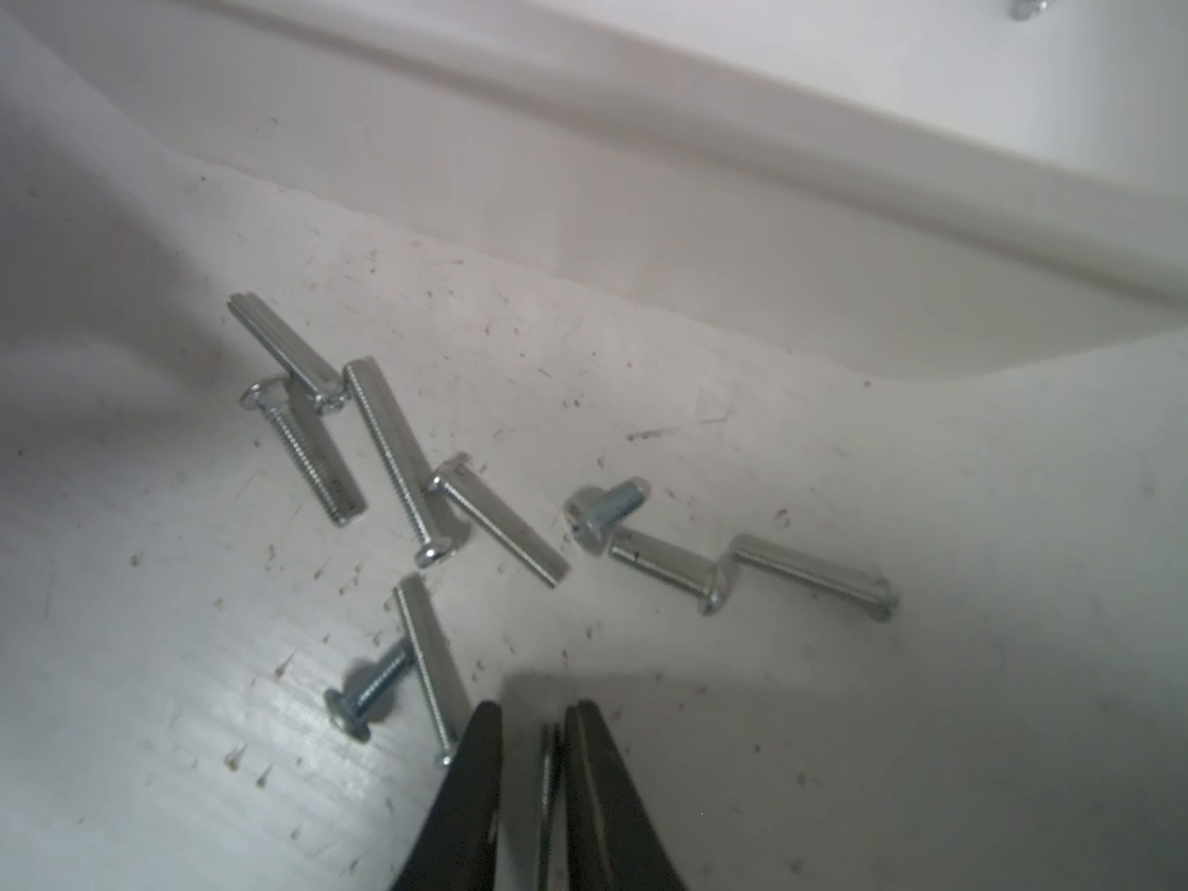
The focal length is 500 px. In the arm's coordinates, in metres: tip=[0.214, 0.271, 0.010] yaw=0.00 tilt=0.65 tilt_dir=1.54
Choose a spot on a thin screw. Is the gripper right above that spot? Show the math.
Thin screw: at (546, 771)
Going straight down, the gripper lands at: (531, 719)
Offset right in the image: about 0.003 m
Offset up in the image: about -0.008 m
Image right, in the arm's axes = (cos(yaw), sin(yaw)) = (cos(0.00), sin(0.00)) = (1.000, 0.000)
Image up, in the arm's axes = (-sin(yaw), cos(yaw)) = (0.000, 1.000)
Move = offset right * image right + offset up * image up = 0.003 * (1.000, 0.000) + (-0.008) * (0.000, 1.000) = (0.003, -0.008) m
New position = tip + move = (0.214, 0.271) + (0.003, -0.008) = (0.217, 0.263) m
Length of the move = sqrt(0.003^2 + (-0.008)^2) = 0.009 m
Lined up (within 0.02 m)? 0.009 < 0.02, so yes
